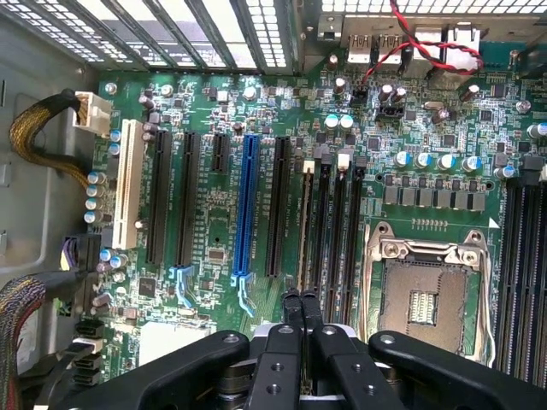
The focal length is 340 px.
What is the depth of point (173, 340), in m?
0.22
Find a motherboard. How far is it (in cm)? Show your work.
Location: (242, 190)
Opposite edges: (89, 225), (513, 209)
Apparent size = √((513 - 89)² + (225 - 209)²) = 424 px
Actual size ≈ 27.9 cm
Depth = focal length · actual size / apparent size = 340 · 27.9 / 424 = 22.4 cm
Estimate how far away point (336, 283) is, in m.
0.21
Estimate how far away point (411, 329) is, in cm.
20.9
